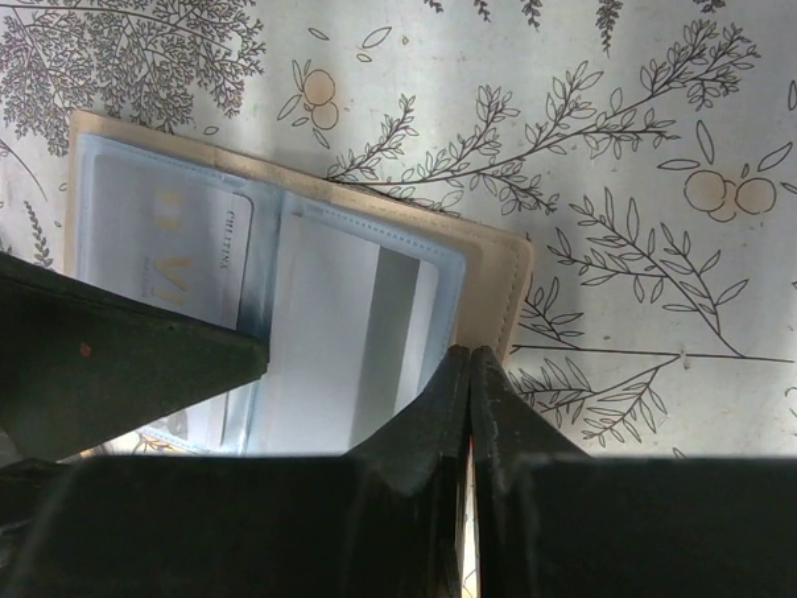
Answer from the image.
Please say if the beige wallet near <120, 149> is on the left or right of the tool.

left

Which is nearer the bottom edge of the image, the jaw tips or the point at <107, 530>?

the point at <107, 530>

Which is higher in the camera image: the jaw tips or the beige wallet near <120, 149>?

the beige wallet near <120, 149>

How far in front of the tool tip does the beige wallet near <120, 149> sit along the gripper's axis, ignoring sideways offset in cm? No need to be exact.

7 centimeters

